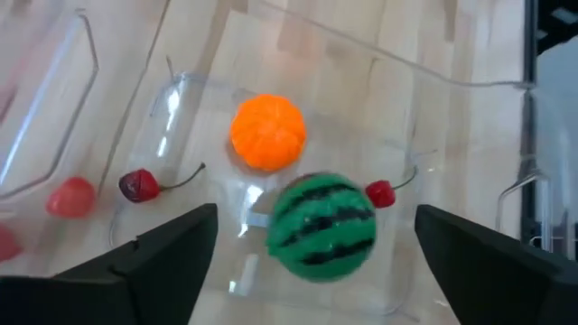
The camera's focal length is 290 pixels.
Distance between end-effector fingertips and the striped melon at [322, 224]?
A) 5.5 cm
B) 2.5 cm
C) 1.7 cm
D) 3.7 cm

A

